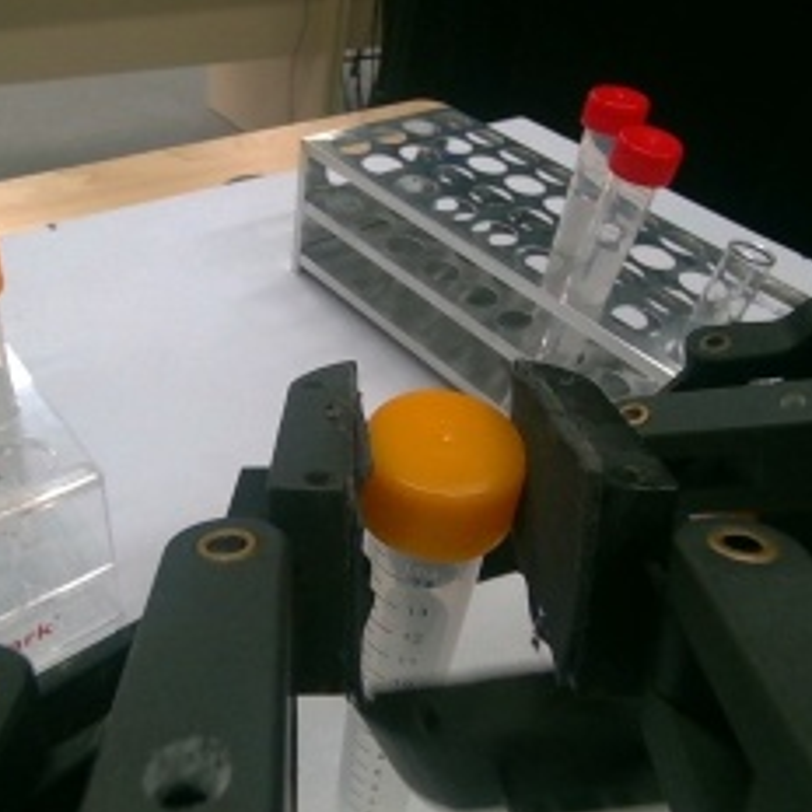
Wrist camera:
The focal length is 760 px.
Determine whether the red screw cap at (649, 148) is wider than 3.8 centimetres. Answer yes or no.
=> no
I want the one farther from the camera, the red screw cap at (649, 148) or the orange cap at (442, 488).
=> The red screw cap is deeper.
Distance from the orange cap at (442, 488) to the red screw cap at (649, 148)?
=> Looks like 19.0 centimetres.
